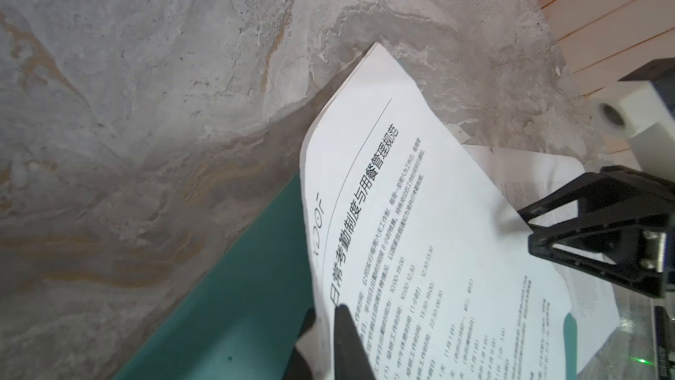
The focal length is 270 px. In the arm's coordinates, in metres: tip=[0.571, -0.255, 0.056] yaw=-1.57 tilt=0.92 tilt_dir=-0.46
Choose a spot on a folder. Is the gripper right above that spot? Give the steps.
Folder: pixel (222, 335)
Going straight down, the gripper lands at: (287, 309)
Error right in the image ≈ -0.027 m
Error up in the image ≈ -0.007 m
Image right, in the arm's axes = (cos(yaw), sin(yaw)) = (cos(-1.57), sin(-1.57)) = (0.001, -1.000)
Image up, in the arm's axes = (-sin(yaw), cos(yaw)) = (1.000, 0.001)
Move = error right × image right + error up × image up = -0.027 × (0.001, -1.000) + (-0.007) × (1.000, 0.001) = (-0.007, 0.027) m
Target = tip + move = (0.571, -0.255) + (-0.007, 0.027) = (0.564, -0.228) m
Distance to move = √((-0.007)² + 0.027²) = 0.028 m
Lined up (within 0.02 m)? 0.028 ≥ 0.02, so no
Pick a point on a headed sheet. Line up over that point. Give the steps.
Headed sheet: pixel (429, 253)
Going straight down, the gripper lands at: (287, 309)
Error right in the image ≈ 0.099 m
Error up in the image ≈ 0.024 m
Image right, in the arm's axes = (cos(yaw), sin(yaw)) = (cos(-1.57), sin(-1.57)) = (0.001, -1.000)
Image up, in the arm's axes = (-sin(yaw), cos(yaw)) = (1.000, 0.001)
Move = error right × image right + error up × image up = 0.099 × (0.001, -1.000) + 0.024 × (1.000, 0.001) = (0.024, -0.099) m
Target = tip + move = (0.571, -0.255) + (0.024, -0.099) = (0.595, -0.354) m
Distance to move = √(0.024² + (-0.099)²) = 0.102 m
Lined up to begin with (within 0.02 m)? 0.102 ≥ 0.02, so no
